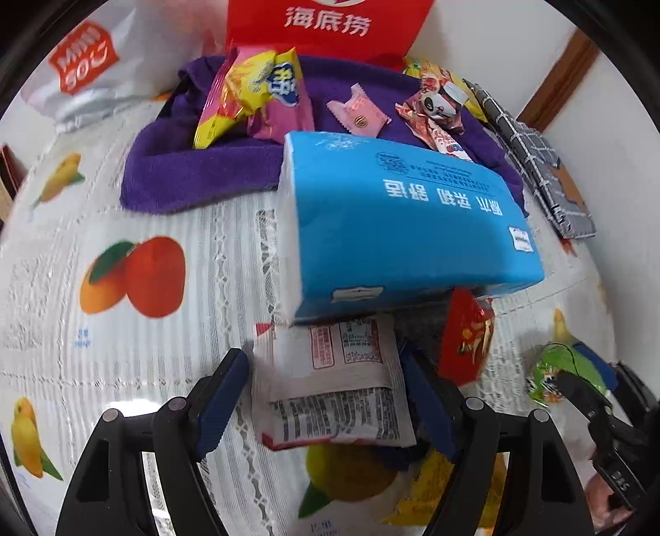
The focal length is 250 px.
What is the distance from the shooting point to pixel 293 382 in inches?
4.09

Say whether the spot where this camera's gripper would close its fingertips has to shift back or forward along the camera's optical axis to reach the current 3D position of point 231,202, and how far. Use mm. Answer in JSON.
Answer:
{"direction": "forward", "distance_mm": 19}

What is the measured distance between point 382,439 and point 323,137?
136 millimetres

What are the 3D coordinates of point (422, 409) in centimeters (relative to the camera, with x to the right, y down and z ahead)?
(3.8, 4.8, 8.5)

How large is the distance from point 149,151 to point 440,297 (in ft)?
0.622

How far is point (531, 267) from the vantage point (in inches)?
4.45

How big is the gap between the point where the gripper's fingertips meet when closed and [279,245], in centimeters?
6.3

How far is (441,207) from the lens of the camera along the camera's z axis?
102 mm

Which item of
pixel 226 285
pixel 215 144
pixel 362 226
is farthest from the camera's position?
pixel 215 144

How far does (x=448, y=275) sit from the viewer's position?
3.71 inches

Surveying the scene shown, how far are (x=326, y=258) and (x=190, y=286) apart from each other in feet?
0.283

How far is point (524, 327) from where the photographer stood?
0.166m

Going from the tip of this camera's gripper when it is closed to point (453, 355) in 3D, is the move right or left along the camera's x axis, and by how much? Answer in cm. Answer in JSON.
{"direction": "right", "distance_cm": 5.6}

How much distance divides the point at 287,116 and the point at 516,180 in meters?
0.230

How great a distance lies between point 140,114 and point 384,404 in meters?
0.333

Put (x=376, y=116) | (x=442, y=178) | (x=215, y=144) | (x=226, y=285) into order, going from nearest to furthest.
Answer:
(x=442, y=178), (x=226, y=285), (x=215, y=144), (x=376, y=116)

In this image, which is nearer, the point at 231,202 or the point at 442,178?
the point at 442,178

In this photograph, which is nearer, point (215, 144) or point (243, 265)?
point (243, 265)

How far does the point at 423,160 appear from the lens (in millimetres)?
112

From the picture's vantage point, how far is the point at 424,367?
0.094 metres

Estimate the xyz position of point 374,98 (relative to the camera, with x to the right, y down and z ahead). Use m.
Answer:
(0.059, -0.224, 0.238)

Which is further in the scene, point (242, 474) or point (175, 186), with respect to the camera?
point (175, 186)

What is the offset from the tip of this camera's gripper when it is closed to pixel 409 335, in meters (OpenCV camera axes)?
(0.049, -0.006, 0.009)

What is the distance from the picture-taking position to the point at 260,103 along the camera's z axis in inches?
5.22

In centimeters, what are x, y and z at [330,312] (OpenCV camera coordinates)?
(0.2, 1.1, 10.4)

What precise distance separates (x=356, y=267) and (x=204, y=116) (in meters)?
0.176

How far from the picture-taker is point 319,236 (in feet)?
0.281
